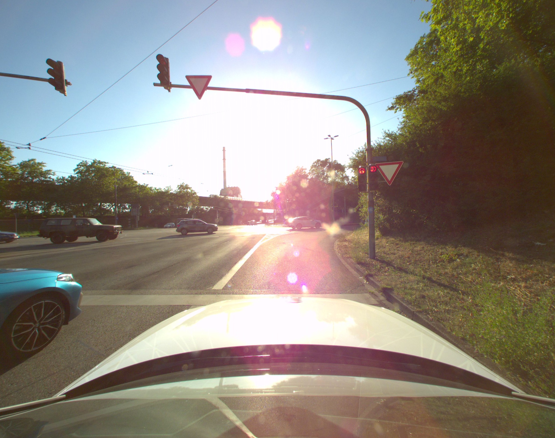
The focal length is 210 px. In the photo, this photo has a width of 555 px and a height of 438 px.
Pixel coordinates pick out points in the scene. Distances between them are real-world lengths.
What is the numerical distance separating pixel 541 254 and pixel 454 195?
4.14m

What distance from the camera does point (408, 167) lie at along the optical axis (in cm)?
848

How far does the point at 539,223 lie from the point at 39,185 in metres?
80.0

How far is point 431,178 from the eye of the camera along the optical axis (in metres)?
7.69

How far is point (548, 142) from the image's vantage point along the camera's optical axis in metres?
6.00

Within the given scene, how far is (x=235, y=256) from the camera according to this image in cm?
864

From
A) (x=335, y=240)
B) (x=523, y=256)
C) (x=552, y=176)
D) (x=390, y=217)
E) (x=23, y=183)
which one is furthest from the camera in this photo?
(x=23, y=183)

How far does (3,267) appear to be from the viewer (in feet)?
9.13

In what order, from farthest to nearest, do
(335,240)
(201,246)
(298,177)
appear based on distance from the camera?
(298,177) → (335,240) → (201,246)

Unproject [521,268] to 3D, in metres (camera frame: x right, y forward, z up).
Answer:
(4.58, 3.84, -0.92)

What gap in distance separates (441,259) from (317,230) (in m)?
18.1

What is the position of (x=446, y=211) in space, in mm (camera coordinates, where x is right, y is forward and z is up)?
(5407, 6579, 232)

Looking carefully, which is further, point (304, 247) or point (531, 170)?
point (304, 247)

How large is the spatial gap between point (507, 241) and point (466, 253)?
844mm

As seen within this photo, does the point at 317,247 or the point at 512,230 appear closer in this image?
the point at 512,230

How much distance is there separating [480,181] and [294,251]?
697 cm

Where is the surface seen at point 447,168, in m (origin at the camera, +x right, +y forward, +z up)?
(5.80, 7.01, 1.71)

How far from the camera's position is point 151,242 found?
15150 mm

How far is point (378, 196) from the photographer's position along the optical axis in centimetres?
1051

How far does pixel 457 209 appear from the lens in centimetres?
683

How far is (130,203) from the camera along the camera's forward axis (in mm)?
60915

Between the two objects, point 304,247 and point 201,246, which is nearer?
point 304,247

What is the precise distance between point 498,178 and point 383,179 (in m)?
3.49
